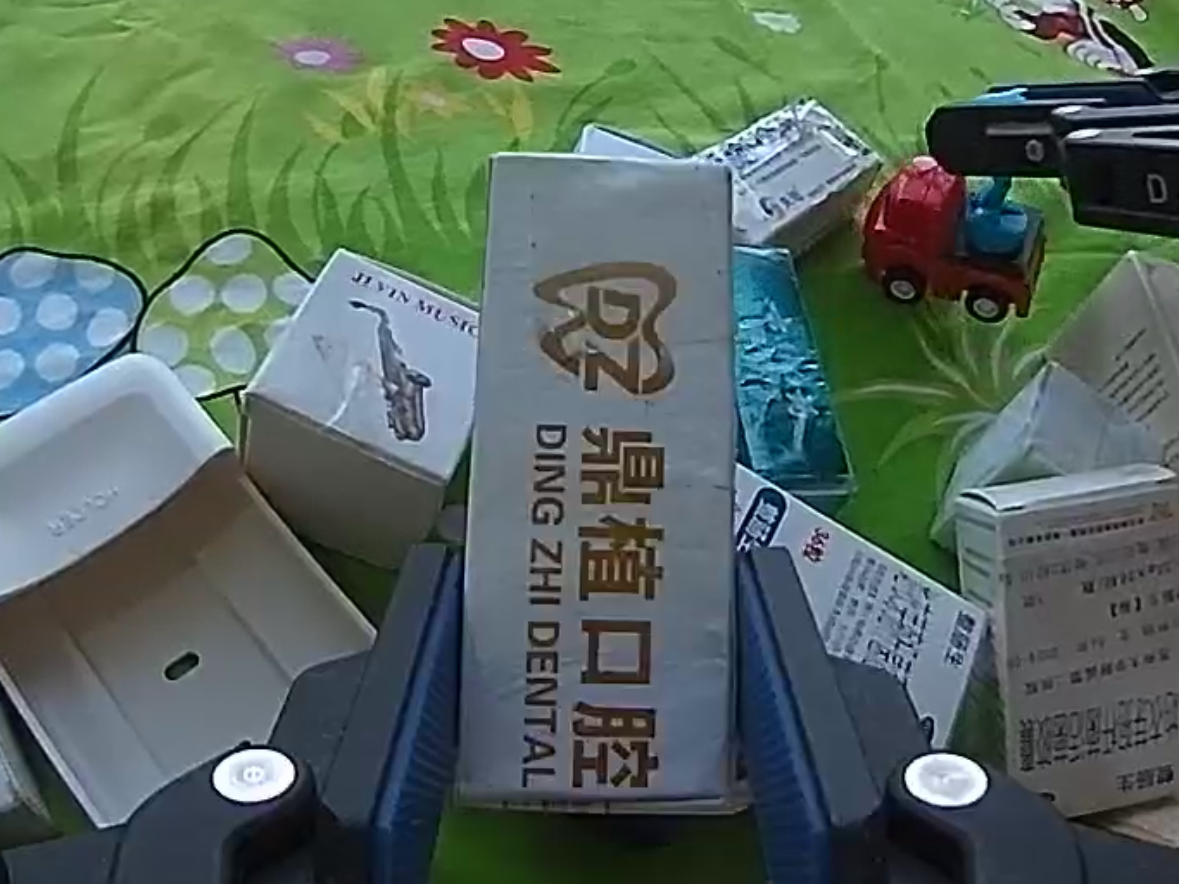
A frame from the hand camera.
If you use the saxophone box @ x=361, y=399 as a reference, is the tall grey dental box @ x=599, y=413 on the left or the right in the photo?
right
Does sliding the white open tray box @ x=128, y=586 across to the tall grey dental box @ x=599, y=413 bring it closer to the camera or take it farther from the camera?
closer
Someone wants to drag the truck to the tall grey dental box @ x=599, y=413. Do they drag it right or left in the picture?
left
